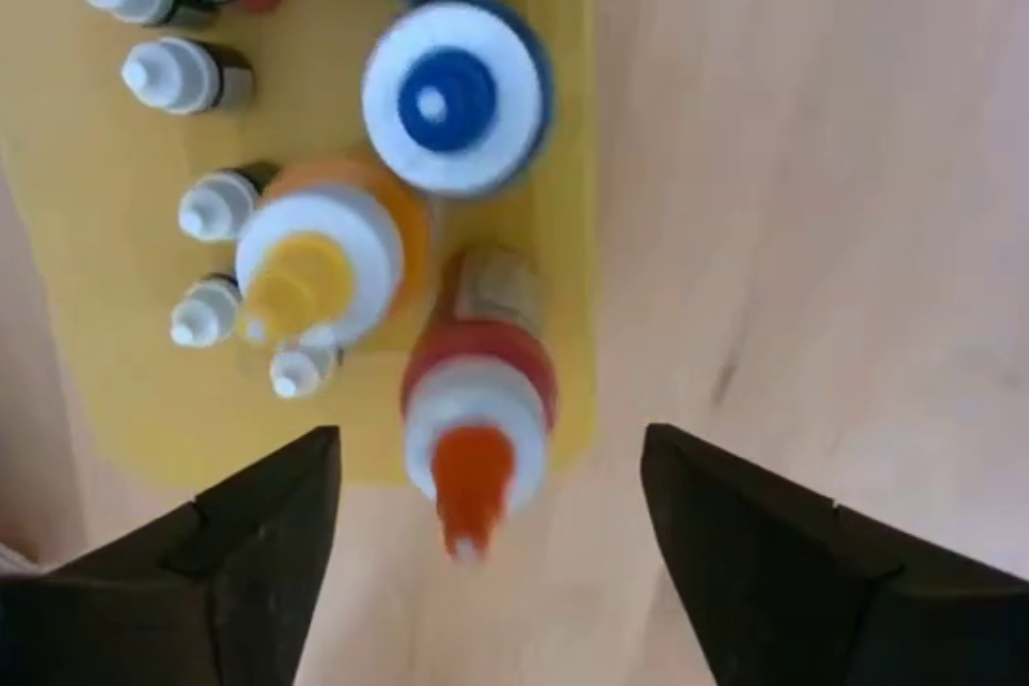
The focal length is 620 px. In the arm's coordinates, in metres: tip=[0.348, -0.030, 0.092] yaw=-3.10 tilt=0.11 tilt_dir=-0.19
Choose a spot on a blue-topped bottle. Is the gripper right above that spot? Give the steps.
Blue-topped bottle: at (452, 100)
Going straight down, the gripper lands at: (498, 457)
Gap right in the picture ≈ -0.008 m
Gap up in the picture ≈ 0.058 m
Picture right, in the arm's axes = (cos(yaw), sin(yaw)) = (cos(-3.10), sin(-3.10)) = (-0.999, -0.042)
Picture up, in the arm's axes = (-sin(yaw), cos(yaw)) = (0.042, -0.999)
Move = gap right * picture right + gap up * picture up = -0.008 * (-0.999, -0.042) + 0.058 * (0.042, -0.999) = (0.010, -0.058) m
Goal = tip + move = (0.348, -0.030) + (0.010, -0.058) = (0.358, -0.088) m
Length of the move = sqrt(0.010^2 + (-0.058)^2) = 0.059 m
Lined up (within 0.02 m)? 0.059 >= 0.02, so no
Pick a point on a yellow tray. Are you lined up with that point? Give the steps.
Yellow tray: at (54, 227)
Going straight down, the gripper lands at: (498, 457)
Gap right in the picture ≈ -0.153 m
Gap up in the picture ≈ 0.027 m
Picture right, in the arm's axes = (cos(yaw), sin(yaw)) = (cos(-3.10), sin(-3.10)) = (-0.999, -0.042)
Picture up, in the arm's axes = (-sin(yaw), cos(yaw)) = (0.042, -0.999)
Move = gap right * picture right + gap up * picture up = -0.153 * (-0.999, -0.042) + 0.027 * (0.042, -0.999) = (0.154, -0.021) m
Goal = tip + move = (0.348, -0.030) + (0.154, -0.021) = (0.502, -0.051) m
Length of the move = sqrt(0.154^2 + (-0.021)^2) = 0.155 m
Lined up (within 0.02 m)? 0.155 >= 0.02, so no
